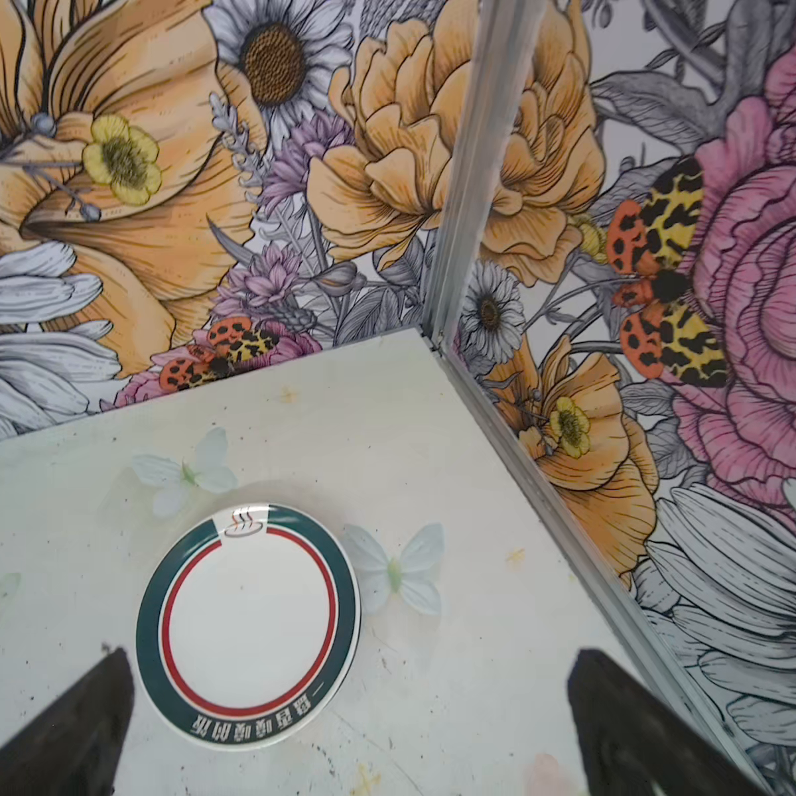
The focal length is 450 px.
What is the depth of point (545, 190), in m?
0.432
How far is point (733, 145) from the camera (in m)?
0.286
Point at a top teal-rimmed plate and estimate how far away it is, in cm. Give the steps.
Position in the image: (248, 625)
Edges: (168, 553), (327, 699)
Size in the image = √((327 − 168)² + (699 − 553)²) = 216 px
True size ≈ 17.7 cm
Distance from the camera = focal length × true size / size in the image = 450 × 17.7 / 216 = 36.9 cm
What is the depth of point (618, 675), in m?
0.082
